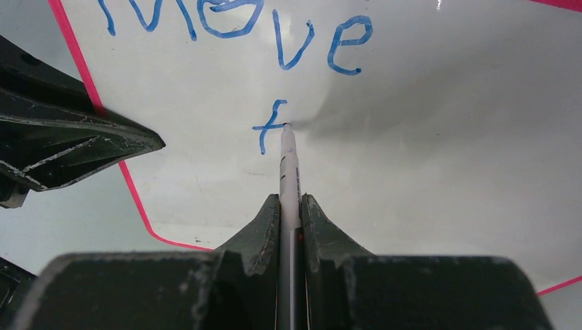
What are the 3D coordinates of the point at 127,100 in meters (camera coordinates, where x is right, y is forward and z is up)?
(-0.105, 0.184, 0.041)

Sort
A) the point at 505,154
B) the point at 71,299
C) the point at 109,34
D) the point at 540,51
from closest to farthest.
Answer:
the point at 71,299 < the point at 540,51 < the point at 109,34 < the point at 505,154

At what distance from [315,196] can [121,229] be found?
0.255m

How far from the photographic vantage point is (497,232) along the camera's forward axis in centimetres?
24.0

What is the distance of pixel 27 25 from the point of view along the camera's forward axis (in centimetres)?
33.9

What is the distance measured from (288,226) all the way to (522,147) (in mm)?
152

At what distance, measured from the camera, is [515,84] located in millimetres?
143

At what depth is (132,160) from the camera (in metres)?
0.229

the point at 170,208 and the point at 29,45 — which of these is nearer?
the point at 170,208

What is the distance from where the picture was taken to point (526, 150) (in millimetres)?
173

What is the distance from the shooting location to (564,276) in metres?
0.278

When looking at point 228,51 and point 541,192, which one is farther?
point 541,192

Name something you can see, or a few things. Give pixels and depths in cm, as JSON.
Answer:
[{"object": "white marker", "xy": [288, 178], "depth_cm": 14.6}]

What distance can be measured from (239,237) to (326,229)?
0.093ft

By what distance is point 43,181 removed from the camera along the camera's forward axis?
193 mm

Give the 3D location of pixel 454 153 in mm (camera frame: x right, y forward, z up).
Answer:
(100, 182, 8)

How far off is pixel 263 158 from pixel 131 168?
11.4cm

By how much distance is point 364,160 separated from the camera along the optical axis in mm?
197
